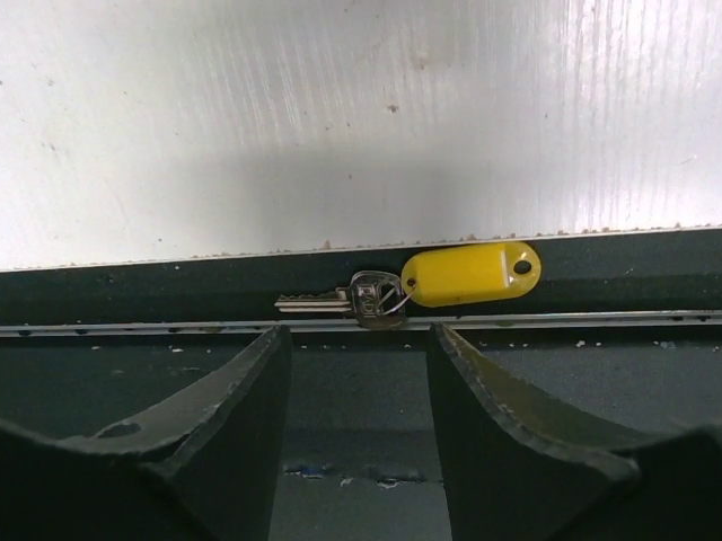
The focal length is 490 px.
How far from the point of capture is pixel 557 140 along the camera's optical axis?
0.13 m

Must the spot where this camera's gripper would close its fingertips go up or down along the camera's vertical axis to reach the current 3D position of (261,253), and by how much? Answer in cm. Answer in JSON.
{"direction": "up", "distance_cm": 2.5}

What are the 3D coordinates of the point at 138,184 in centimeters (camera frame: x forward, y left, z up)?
(16.3, 7.5, 2.9)

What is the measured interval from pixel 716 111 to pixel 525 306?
7.3cm

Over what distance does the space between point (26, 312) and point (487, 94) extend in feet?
0.68

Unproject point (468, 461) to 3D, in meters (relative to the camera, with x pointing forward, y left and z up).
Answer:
(0.091, -0.020, -0.036)

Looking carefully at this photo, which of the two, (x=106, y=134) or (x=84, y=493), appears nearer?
(x=84, y=493)

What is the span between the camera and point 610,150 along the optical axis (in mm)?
127

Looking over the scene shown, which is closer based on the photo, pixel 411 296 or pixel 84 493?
pixel 84 493

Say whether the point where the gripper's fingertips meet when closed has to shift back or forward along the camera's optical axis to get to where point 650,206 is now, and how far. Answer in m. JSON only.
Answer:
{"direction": "back", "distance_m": 0.018}

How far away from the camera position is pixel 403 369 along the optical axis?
0.568 feet

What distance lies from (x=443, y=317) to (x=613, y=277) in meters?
0.05

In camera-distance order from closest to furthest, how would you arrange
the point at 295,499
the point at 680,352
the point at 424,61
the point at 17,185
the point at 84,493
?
the point at 84,493 < the point at 424,61 < the point at 680,352 < the point at 17,185 < the point at 295,499

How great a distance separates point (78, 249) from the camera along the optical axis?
0.18 m

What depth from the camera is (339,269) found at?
166mm

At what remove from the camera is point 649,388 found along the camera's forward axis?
0.511 ft

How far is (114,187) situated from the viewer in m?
0.17

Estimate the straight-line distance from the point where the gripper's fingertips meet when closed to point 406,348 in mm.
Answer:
28

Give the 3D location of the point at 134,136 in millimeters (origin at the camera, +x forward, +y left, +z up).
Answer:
(156, 73, 43)

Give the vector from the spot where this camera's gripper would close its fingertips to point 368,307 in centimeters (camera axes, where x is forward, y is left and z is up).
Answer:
(2.0, -0.3, 0.6)

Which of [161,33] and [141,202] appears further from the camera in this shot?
[141,202]

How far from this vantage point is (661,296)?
0.491 ft

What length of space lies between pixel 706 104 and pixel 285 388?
0.424ft

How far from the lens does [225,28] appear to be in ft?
0.45

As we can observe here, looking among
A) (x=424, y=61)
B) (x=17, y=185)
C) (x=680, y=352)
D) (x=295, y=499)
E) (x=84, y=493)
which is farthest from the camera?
(x=295, y=499)

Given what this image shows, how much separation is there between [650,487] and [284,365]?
99mm

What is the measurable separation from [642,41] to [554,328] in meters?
0.09
